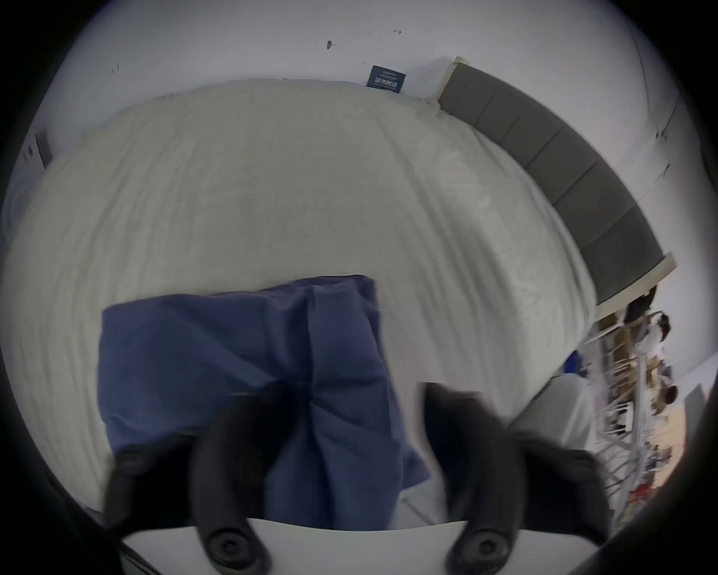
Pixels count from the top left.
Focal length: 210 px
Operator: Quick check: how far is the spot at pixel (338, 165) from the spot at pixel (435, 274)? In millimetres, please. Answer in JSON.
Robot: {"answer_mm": 195}
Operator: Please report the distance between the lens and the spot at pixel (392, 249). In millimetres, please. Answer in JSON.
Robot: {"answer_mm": 227}
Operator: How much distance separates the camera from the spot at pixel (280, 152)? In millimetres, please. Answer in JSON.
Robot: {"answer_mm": 246}
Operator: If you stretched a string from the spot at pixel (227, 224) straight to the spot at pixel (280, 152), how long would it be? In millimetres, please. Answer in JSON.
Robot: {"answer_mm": 146}
